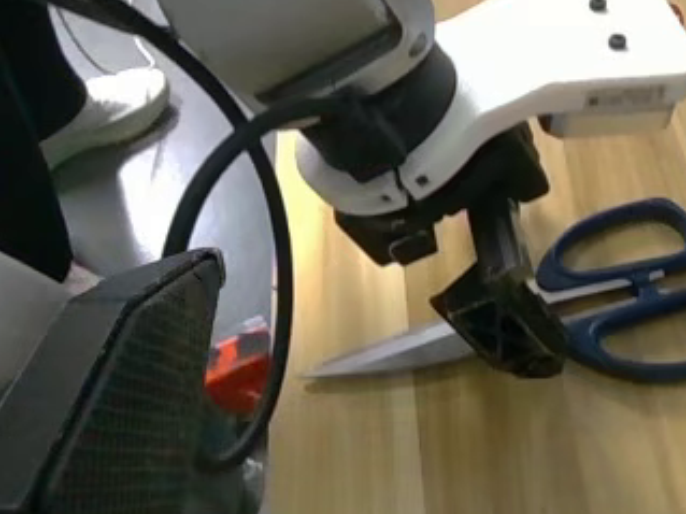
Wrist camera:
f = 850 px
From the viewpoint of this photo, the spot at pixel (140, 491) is 3.1 in away.
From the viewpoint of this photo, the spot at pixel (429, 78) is 9.4 in away.
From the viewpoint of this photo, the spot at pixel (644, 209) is 14.3 in away.
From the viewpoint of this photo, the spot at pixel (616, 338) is 13.3 in away.
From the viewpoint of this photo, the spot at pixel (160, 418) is 3.4 in away.
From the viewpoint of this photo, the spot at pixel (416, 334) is 12.9 in away.
